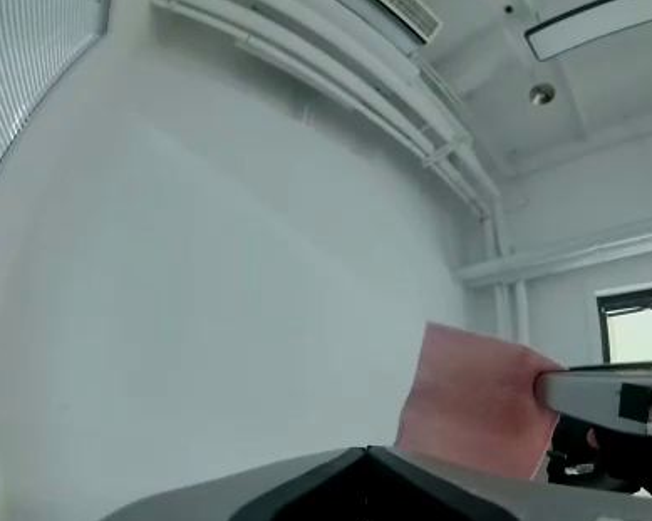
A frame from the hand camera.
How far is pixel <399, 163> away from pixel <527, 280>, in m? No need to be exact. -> ~1.52m
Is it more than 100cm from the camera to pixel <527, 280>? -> yes
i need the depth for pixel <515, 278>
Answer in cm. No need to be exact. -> ~180cm
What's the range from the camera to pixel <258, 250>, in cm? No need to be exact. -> ~121cm
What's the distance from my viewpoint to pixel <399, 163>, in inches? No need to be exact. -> ~84in
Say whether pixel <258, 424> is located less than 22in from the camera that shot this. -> no
